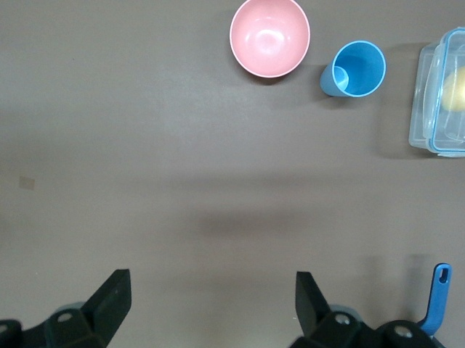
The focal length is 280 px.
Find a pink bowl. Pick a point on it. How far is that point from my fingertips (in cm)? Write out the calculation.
Where the fingertips would meet: pixel (215, 277), depth ≈ 16.4 cm
Pink bowl: pixel (270, 29), depth ≈ 50.1 cm
Ahead = object depth - fingertip depth = 50.1 - 16.4 = 33.7 cm
Right of the fingertips ≈ 7.6 cm
Down from the fingertips ≈ -32.2 cm
Total distance = sqrt(ahead^2 + right^2 + down^2) = sqrt(33.7^2 + 7.6^2 + (-32.2)^2) = 47.2 cm
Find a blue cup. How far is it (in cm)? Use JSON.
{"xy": [356, 72], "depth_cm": 49.9}
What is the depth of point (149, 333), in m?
0.61
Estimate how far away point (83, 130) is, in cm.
54.2
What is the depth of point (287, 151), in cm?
55.2
